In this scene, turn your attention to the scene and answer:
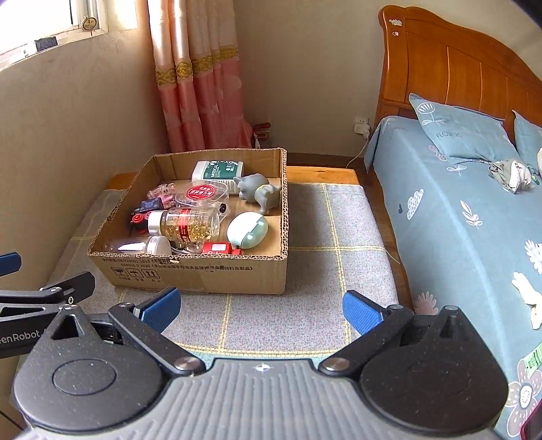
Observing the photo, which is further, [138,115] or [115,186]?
[138,115]

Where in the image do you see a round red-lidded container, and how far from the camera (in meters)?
(202, 193), 0.367 meters

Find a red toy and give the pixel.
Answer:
(220, 249)

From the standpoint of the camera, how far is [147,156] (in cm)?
69.9

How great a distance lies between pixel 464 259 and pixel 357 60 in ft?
3.647

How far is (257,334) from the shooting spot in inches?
10.96

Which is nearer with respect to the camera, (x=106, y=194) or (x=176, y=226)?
(x=176, y=226)

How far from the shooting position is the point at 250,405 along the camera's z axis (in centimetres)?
4.3

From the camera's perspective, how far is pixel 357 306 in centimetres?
11.3

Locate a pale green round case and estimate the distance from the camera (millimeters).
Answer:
[247, 230], 334 millimeters

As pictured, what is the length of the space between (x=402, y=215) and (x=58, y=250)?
106.3cm

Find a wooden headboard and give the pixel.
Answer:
(457, 61)

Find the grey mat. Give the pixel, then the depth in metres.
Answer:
(322,237), 0.380 metres

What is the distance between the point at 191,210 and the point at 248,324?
0.569 ft

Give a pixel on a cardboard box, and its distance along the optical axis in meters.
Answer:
[203, 274], 0.279 meters

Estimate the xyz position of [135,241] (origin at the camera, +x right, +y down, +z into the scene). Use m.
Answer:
(-0.195, 0.013, 0.352)

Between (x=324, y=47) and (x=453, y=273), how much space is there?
1175 mm

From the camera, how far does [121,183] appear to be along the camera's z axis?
50.6cm

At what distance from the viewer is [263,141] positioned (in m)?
1.294

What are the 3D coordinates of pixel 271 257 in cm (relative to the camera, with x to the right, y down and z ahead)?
(0.9, 2.5, 25.8)

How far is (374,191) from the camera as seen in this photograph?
3.891ft

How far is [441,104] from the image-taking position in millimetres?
888

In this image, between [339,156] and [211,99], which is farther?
[339,156]
